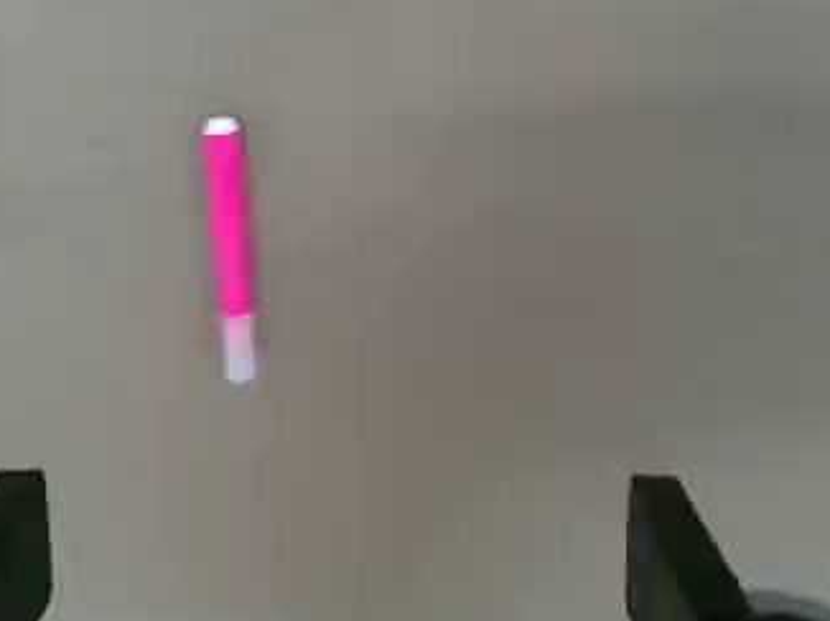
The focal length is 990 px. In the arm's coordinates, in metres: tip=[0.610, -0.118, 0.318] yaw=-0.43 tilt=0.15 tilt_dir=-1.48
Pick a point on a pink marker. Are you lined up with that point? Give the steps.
Pink marker: at (220, 136)
Going straight down, the gripper lands at: (339, 105)
Gap right in the image ≈ -0.054 m
Gap up in the image ≈ -0.012 m
Image right, in the arm's axes = (cos(yaw), sin(yaw)) = (cos(-0.43), sin(-0.43)) = (0.909, -0.417)
Image up, in the arm's axes = (-sin(yaw), cos(yaw)) = (0.417, 0.909)
Move = gap right × image right + gap up × image up = -0.054 × (0.909, -0.417) + (-0.012) × (0.417, 0.909) = (-0.054, 0.012) m
Goal = tip + move = (0.610, -0.118) + (-0.054, 0.012) = (0.556, -0.106) m
Distance to move = √((-0.054)² + 0.012²) = 0.055 m
Lined up (within 0.02 m)? 0.055 ≥ 0.02, so no
